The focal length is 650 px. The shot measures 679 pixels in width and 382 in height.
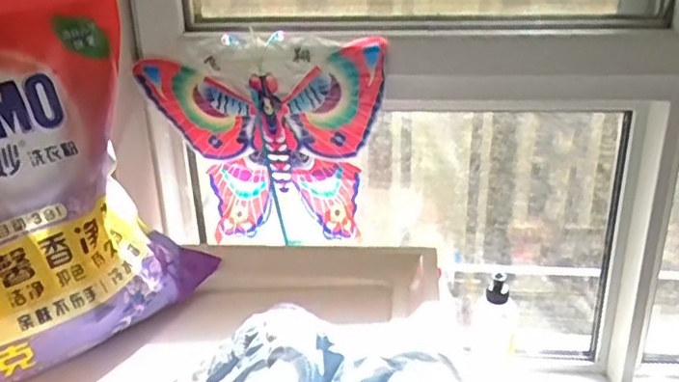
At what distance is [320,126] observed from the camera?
808 millimetres

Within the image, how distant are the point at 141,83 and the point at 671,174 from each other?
73.9 cm

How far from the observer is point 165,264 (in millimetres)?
683

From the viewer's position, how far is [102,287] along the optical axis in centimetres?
61.0

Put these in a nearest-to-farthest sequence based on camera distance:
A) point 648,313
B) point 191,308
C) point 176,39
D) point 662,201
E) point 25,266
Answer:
point 25,266 → point 191,308 → point 176,39 → point 662,201 → point 648,313

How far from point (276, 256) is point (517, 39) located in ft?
1.210

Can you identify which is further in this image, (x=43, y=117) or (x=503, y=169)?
(x=503, y=169)

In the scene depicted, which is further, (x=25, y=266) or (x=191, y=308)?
(x=191, y=308)

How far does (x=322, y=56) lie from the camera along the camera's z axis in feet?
2.478

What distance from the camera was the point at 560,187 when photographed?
0.912m

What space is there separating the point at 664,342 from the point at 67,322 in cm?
94.0

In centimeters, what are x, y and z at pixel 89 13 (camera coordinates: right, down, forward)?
(-25.5, -18.1, 66.0)

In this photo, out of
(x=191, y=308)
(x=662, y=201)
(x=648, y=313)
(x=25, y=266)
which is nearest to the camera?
(x=25, y=266)

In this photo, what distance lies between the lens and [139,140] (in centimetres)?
84.5

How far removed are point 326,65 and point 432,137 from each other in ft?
0.660

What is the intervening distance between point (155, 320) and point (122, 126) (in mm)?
279

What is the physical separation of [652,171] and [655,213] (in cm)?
9.4

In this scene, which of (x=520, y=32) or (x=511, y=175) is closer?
(x=520, y=32)

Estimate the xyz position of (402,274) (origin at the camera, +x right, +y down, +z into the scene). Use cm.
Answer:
(6.7, 8.9, 69.0)

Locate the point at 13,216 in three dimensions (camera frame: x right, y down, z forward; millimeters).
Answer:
(-291, 23, 580)

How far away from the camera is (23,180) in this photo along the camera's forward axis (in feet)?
1.959

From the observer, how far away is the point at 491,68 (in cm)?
81.6

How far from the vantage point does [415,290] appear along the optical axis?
68.6cm
